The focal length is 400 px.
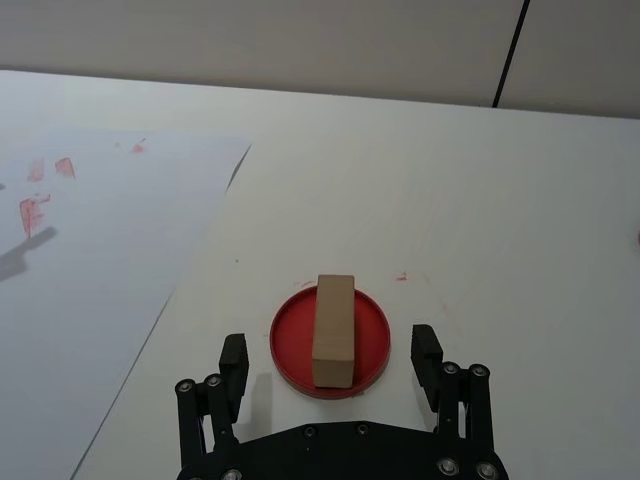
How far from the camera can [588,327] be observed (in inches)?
8.66

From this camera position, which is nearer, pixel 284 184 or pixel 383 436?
pixel 383 436

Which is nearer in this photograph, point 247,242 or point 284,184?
point 247,242

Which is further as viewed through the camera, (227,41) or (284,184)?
(227,41)

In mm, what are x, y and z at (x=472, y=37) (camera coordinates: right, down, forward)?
(131, -173, 333)

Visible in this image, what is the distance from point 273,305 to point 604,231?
230 mm

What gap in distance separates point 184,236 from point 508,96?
0.314m

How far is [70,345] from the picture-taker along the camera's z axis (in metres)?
0.221

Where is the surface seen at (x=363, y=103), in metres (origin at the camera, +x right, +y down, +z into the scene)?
(0.043, -0.131, 0.377)

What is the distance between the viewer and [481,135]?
1.118 feet

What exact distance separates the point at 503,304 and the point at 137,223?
25.0 centimetres

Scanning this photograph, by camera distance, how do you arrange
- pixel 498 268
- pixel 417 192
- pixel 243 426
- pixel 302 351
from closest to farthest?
1. pixel 243 426
2. pixel 302 351
3. pixel 498 268
4. pixel 417 192

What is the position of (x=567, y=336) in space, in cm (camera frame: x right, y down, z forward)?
(13.8, 5.3, 21.6)

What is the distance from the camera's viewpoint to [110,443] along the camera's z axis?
0.184m

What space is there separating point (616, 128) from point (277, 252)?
313 millimetres

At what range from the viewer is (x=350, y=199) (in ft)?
0.979

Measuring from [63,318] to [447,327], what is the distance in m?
0.225

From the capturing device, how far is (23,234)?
0.917 ft

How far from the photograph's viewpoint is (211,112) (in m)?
0.377

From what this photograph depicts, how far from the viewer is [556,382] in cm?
19.9

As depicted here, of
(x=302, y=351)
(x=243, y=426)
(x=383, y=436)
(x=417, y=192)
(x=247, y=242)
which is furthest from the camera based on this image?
(x=417, y=192)

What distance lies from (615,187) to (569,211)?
0.051 meters

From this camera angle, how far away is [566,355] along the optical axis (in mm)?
208
